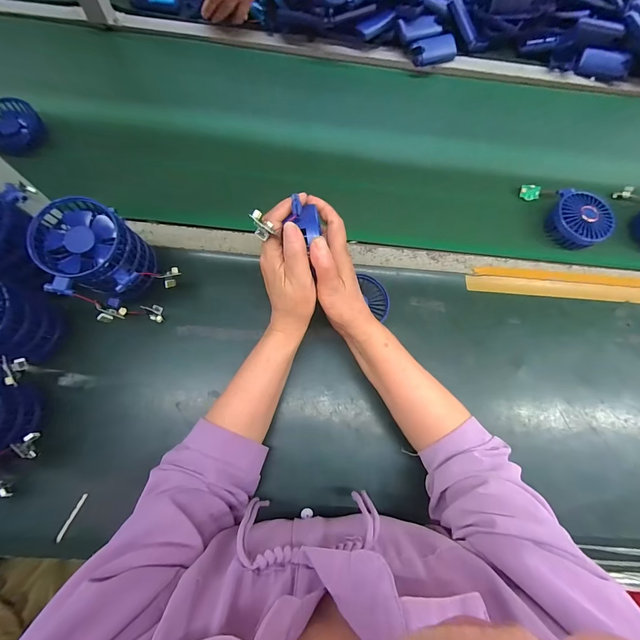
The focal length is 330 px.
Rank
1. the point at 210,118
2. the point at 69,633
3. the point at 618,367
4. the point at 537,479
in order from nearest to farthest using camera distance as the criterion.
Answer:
the point at 69,633, the point at 537,479, the point at 618,367, the point at 210,118

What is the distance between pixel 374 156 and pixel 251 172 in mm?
274

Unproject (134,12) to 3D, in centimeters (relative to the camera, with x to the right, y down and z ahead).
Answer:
(-34.8, -57.7, 60.9)

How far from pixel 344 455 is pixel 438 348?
0.195 meters

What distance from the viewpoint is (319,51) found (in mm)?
628

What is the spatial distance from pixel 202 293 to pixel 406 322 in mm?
313

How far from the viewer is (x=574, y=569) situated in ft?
0.640

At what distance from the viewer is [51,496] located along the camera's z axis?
408mm

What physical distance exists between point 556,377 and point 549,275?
15.5 centimetres

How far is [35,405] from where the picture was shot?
37.5 centimetres

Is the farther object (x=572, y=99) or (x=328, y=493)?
(x=572, y=99)

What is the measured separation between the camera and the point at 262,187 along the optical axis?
0.625m

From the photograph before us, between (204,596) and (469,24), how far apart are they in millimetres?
898

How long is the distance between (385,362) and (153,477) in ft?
0.880

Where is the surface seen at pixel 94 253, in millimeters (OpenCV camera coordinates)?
(-248, -73, 357)

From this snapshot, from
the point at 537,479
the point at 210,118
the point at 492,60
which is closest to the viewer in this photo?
the point at 537,479

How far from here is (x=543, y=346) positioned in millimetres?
477

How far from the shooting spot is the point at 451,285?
1.616ft

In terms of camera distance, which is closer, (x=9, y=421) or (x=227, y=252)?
(x=9, y=421)

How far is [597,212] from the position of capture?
0.503 metres

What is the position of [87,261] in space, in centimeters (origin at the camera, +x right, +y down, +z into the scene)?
(-25.1, -6.4, 35.2)

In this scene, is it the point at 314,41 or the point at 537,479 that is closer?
the point at 537,479

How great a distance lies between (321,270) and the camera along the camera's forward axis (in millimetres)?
324
